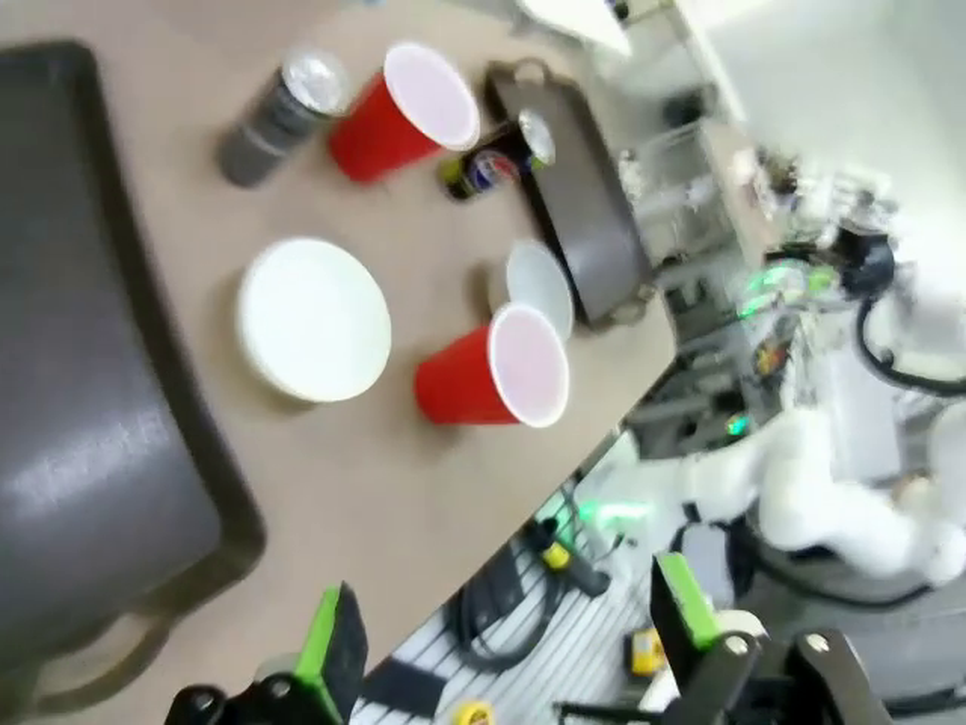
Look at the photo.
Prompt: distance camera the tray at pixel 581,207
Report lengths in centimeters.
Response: approximately 72.8 cm

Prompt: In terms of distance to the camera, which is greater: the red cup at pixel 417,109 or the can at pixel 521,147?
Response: the can

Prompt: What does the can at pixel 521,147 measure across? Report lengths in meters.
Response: approximately 0.045 m

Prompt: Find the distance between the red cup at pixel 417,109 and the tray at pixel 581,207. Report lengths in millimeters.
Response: approximately 425 mm

